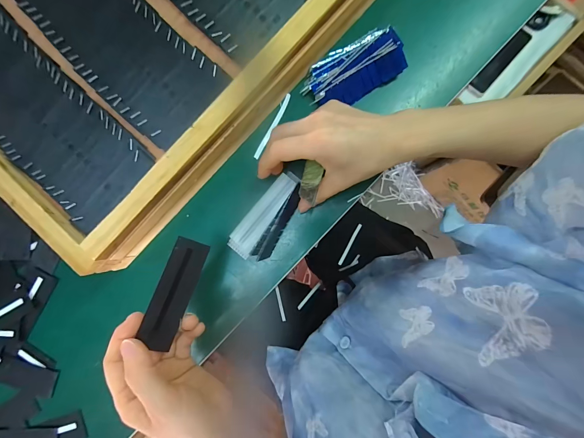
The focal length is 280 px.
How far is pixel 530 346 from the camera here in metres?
0.162

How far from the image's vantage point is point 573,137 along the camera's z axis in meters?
0.189

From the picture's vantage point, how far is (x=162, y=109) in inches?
10.36

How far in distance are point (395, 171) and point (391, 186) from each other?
58 mm

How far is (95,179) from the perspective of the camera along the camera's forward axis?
0.859 feet

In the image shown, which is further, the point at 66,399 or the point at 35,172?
the point at 66,399

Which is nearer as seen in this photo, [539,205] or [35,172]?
[539,205]

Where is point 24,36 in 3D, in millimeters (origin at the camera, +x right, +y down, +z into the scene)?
(-262, -178, 277)

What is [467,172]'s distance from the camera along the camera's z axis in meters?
0.745

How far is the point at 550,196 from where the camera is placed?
7.53 inches

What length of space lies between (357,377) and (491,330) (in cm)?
12.9

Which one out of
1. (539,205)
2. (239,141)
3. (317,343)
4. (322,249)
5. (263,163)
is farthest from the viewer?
(322,249)

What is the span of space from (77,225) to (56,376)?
181 mm

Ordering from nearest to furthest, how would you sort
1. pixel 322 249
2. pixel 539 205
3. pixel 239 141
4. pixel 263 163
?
pixel 539 205 < pixel 263 163 < pixel 239 141 < pixel 322 249

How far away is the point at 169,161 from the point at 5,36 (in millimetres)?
213

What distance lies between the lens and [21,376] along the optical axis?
313 millimetres

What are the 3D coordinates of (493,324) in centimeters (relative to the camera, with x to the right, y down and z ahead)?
(12.8, 6.7, 18.1)

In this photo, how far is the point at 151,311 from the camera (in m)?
0.228

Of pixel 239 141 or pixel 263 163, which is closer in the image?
pixel 263 163

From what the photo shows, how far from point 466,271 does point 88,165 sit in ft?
1.098

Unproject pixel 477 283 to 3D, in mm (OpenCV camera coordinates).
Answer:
(129, 45, 197)

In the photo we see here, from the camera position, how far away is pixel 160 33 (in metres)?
0.268

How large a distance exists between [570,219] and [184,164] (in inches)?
11.17
